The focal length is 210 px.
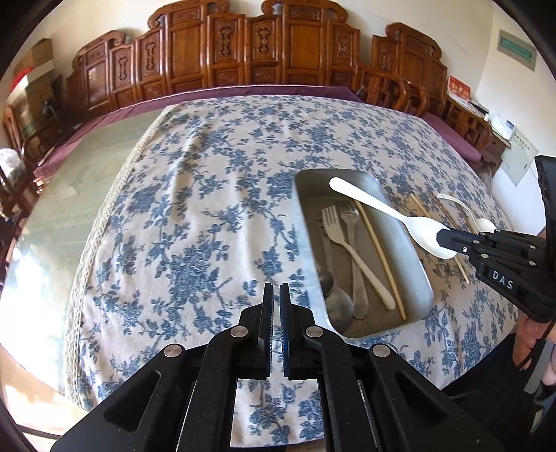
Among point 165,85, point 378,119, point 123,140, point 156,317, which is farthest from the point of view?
point 165,85

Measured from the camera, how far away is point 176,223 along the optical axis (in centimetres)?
27.1

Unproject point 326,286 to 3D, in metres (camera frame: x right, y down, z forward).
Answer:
(0.052, 0.053, 0.221)

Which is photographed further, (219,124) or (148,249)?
(219,124)

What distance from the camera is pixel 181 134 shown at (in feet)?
1.379

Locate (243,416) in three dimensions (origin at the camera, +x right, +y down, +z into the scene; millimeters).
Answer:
(-33, 170, 147)

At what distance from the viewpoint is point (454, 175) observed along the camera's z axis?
1.347 ft

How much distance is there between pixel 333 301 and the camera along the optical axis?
0.213m

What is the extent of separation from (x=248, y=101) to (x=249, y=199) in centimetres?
42.9

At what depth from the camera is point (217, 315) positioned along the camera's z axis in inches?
8.06

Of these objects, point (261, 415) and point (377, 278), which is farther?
point (377, 278)

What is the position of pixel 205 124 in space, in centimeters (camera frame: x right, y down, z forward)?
(-17.1, -26.7, 44.0)

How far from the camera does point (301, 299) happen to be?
0.734ft

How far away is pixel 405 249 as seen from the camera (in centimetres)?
21.8

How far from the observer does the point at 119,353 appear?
0.543ft

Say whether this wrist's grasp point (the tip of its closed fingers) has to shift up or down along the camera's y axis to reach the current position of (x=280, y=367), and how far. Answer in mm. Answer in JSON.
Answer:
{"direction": "down", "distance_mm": 92}

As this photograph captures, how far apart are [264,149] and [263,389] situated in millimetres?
378

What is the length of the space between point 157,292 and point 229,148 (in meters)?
0.284

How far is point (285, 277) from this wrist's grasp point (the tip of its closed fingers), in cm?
10.8

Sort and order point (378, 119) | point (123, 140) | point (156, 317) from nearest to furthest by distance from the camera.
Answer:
point (156, 317), point (123, 140), point (378, 119)

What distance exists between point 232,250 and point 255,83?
1211mm

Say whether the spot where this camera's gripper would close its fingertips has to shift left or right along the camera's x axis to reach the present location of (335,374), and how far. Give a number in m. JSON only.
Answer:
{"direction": "right", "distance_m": 0.017}

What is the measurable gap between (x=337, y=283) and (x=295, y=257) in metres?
0.059

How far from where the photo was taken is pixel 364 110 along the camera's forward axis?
0.575 m

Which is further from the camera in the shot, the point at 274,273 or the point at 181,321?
the point at 274,273

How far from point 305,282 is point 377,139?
16.64 inches

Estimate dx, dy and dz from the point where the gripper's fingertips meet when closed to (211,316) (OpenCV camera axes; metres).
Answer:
(-0.068, 0.048, 0.073)
